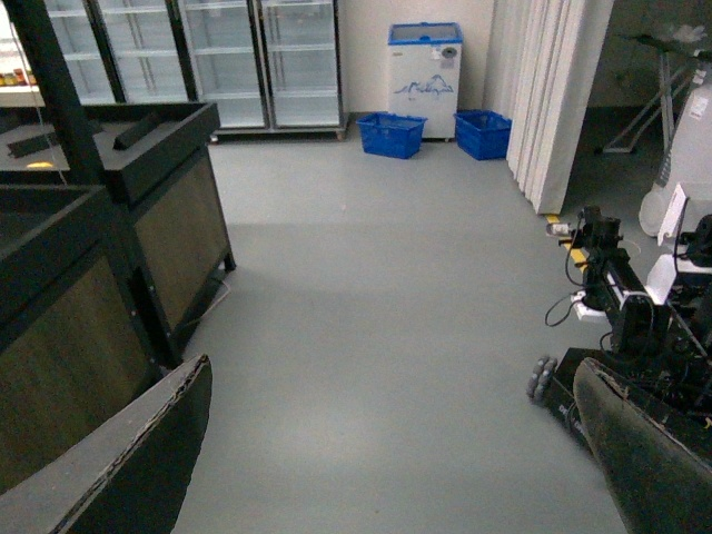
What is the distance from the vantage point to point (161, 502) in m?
0.080

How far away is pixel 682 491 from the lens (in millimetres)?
71

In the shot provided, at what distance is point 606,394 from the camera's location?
0.290 ft

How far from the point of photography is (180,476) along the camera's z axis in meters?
0.086

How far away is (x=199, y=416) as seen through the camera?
3.64 inches

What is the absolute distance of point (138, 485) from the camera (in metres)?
0.072

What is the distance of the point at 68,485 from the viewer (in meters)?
0.062

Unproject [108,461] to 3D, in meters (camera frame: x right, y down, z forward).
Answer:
(-0.038, 0.029, 0.067)

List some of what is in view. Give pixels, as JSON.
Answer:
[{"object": "white partition", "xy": [550, 101]}]

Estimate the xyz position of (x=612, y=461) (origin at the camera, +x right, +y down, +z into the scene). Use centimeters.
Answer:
(5.1, 3.7, 8.7)

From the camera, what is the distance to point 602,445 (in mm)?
90
